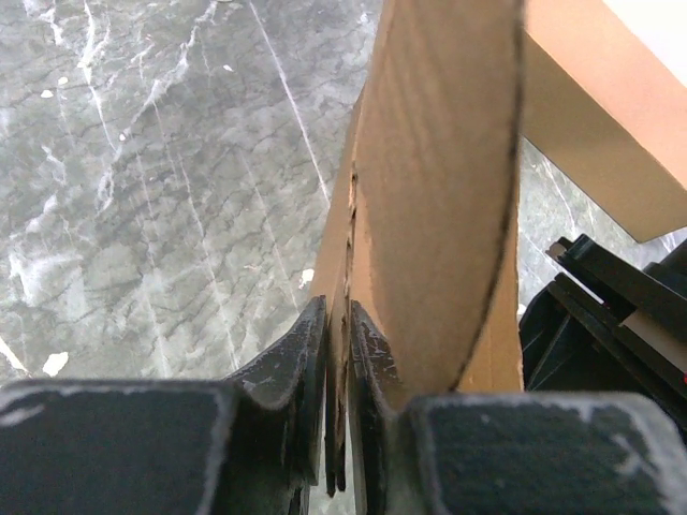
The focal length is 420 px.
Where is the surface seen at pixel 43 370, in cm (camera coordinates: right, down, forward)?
(-10.8, 4.0, 15.0)

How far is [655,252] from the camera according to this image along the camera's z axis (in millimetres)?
399

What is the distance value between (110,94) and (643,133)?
381 millimetres

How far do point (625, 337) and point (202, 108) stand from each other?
8.55 inches

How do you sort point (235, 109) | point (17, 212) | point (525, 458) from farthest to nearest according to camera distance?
point (235, 109) > point (17, 212) > point (525, 458)

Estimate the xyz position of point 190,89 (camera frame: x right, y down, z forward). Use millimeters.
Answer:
(-82, -92, 224)

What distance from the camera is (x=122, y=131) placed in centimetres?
19.8

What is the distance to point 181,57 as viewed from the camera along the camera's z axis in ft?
0.752

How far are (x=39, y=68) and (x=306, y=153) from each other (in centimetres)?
13.2

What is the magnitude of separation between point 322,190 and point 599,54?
0.291 m

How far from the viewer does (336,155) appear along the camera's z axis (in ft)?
0.835

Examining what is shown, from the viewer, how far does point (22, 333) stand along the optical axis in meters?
0.151

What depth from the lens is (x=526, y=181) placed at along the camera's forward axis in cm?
34.0

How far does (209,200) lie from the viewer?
205 mm

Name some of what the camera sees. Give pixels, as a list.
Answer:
- paper box [440,193]

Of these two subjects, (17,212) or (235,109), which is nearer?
(17,212)

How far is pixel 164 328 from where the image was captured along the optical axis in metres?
0.174

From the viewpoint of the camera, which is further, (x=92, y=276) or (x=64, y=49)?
(x=64, y=49)
